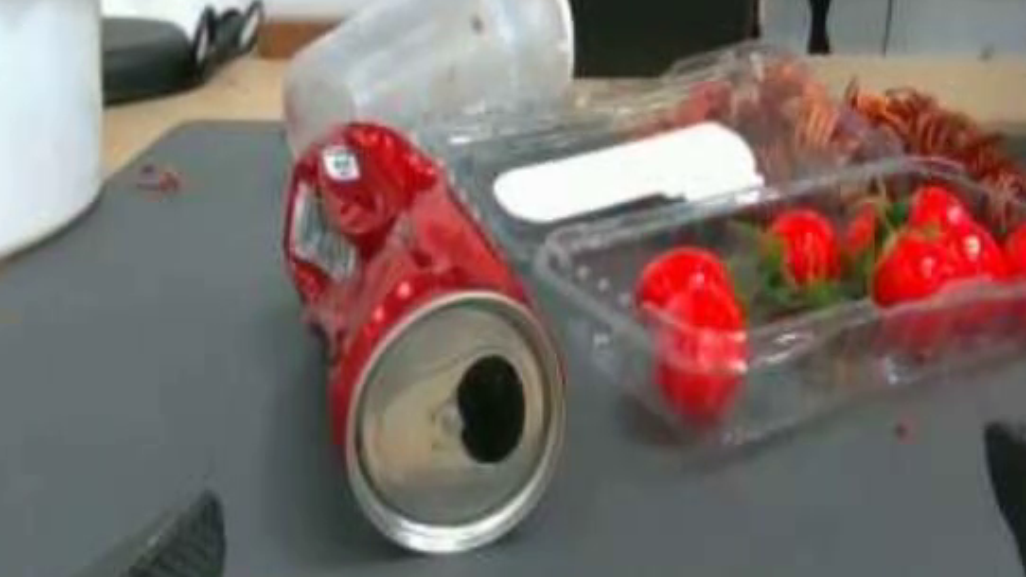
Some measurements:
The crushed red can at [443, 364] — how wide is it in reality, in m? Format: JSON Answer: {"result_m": 0.048}
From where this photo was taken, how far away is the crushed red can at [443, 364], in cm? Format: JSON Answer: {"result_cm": 21.3}
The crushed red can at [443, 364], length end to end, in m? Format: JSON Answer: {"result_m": 0.133}
